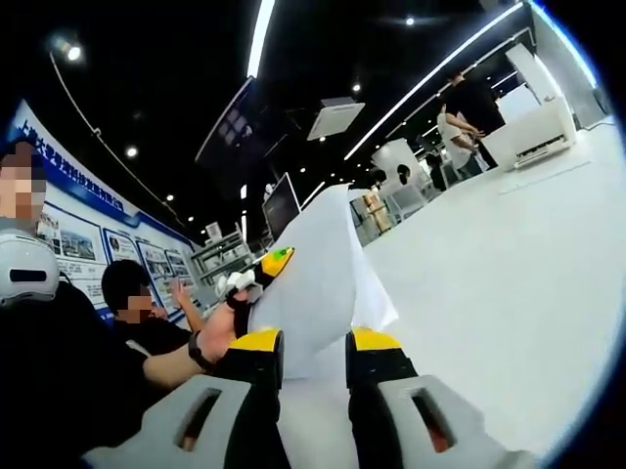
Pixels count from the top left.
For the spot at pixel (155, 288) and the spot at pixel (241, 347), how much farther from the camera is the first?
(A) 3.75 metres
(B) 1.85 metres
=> B
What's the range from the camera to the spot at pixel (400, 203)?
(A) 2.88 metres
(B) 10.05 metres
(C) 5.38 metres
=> A
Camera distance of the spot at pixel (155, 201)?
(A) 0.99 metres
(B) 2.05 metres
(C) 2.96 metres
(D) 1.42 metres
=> C
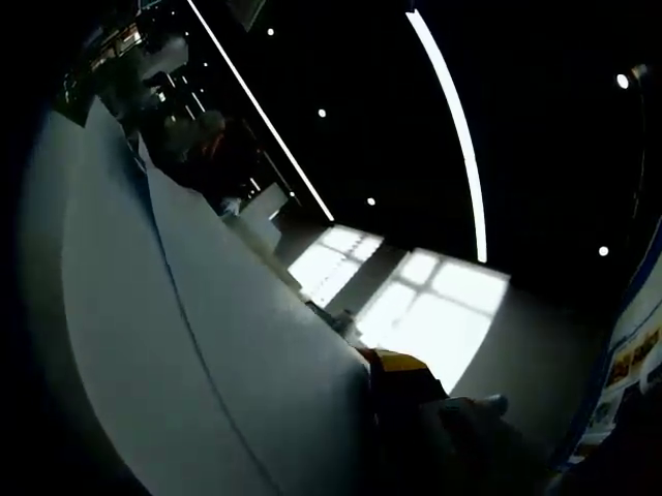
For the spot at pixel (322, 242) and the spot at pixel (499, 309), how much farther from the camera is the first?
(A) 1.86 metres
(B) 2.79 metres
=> B
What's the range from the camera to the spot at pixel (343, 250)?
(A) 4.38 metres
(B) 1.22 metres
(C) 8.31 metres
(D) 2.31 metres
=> A
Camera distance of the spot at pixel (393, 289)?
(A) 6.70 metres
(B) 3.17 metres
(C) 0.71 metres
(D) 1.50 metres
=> B
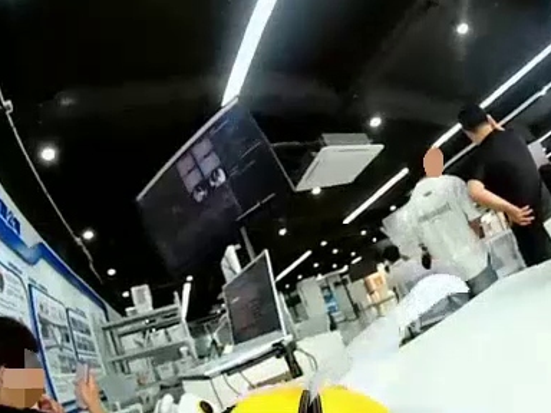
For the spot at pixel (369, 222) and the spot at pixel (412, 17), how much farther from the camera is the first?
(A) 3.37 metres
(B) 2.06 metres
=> A
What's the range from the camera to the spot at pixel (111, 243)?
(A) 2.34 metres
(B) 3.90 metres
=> B
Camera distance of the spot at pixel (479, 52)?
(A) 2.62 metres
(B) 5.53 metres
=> A
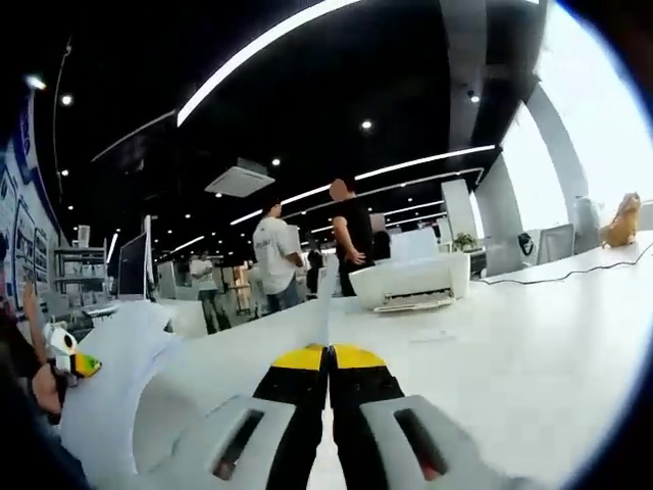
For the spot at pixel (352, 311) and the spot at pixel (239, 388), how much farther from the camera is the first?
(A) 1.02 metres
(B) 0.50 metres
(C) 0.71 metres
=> B
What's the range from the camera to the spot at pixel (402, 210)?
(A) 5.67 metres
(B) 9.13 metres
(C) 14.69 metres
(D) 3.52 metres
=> A
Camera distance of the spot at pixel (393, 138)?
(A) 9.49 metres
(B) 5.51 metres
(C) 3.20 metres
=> C
